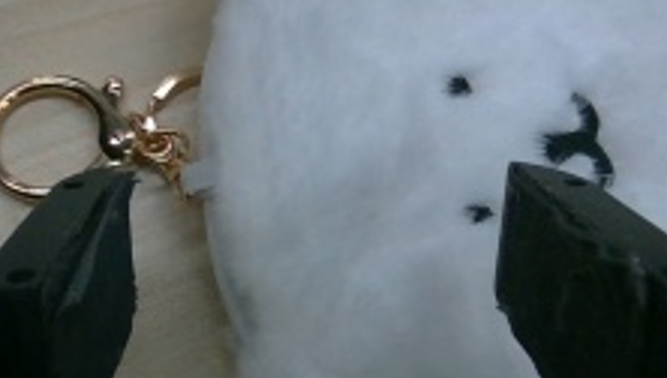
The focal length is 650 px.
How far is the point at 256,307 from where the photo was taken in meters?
0.121

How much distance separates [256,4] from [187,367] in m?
0.072

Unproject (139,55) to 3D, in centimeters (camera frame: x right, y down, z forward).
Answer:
(-4.1, -2.8, 13.3)

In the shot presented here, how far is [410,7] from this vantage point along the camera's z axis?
138 millimetres

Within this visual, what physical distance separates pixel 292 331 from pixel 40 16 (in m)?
0.082

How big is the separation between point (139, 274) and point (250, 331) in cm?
2.4

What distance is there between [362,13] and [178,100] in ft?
0.138

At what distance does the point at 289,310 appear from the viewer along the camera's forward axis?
0.121m

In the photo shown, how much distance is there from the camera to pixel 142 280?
12.2 centimetres

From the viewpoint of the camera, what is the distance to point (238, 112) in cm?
12.5

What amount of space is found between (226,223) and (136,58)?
0.136 ft

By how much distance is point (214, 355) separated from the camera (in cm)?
12.2

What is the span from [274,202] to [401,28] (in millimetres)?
46

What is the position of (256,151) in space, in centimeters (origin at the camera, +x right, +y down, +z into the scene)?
(-1.5, -0.7, 12.4)

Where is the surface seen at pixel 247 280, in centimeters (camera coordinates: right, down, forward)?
(-1.6, 1.7, 12.1)

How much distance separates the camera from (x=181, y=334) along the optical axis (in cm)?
12.1

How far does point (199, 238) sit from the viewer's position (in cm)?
12.7

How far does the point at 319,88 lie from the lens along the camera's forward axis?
0.129m
